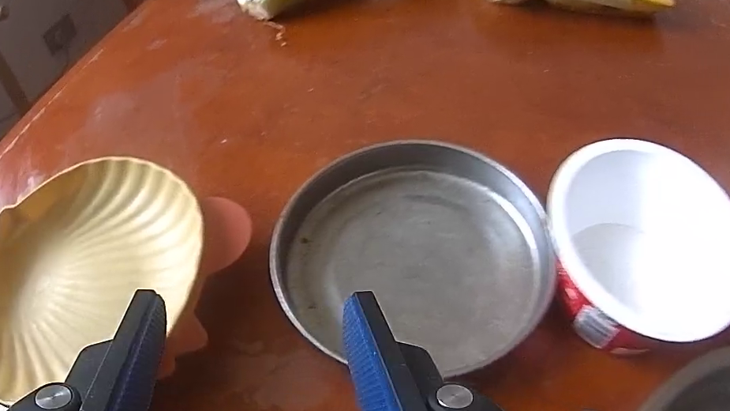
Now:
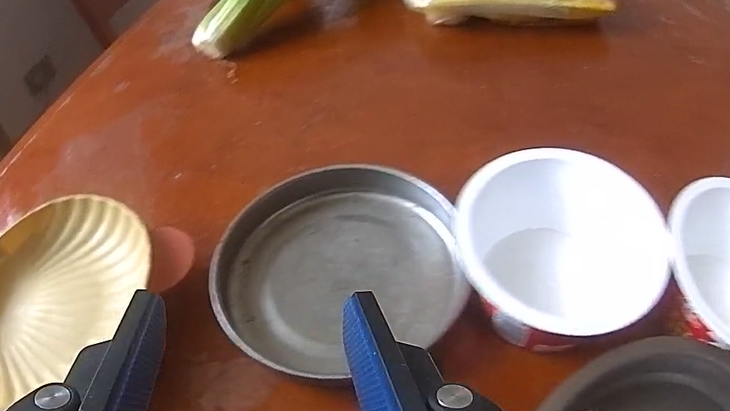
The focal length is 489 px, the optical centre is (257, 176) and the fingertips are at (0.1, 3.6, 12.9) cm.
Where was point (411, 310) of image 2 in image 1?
[488, 304]
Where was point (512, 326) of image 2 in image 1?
[597, 326]
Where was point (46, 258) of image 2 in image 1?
[76, 225]
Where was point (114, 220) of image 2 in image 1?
[157, 186]
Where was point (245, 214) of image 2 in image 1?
[306, 188]
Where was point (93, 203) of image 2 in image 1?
[132, 166]
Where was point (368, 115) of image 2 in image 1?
[430, 90]
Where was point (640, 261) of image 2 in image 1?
[723, 266]
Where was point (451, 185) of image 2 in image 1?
[529, 170]
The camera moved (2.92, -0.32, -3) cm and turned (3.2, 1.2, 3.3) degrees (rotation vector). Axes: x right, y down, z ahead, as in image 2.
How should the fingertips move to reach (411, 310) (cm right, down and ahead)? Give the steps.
Same point in image 1: (488, 304)
Lens distortion: too large to triangulate
Depth by eye ≈ 23.7 cm
Right of the camera ≈ 8.0 cm
Down from the camera ≈ 6.9 cm
Offset = (right, down, depth) - fingertips = (8.0, 6.9, 23.7) - (0.1, 3.6, 12.9) = (7.9, 3.3, 10.8) cm
Between the fingers? no
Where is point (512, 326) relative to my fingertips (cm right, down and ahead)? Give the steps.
Same point in image 1: (597, 326)
Lens distortion: too large to triangulate
Depth by eye ≈ 19.0 cm
Right of the camera ≈ 11.4 cm
Down from the camera ≈ 6.7 cm
Offset = (right, down, depth) - fingertips = (11.4, 6.7, 19.0) - (0.1, 3.6, 12.9) = (11.3, 3.1, 6.1) cm
Between the fingers? no
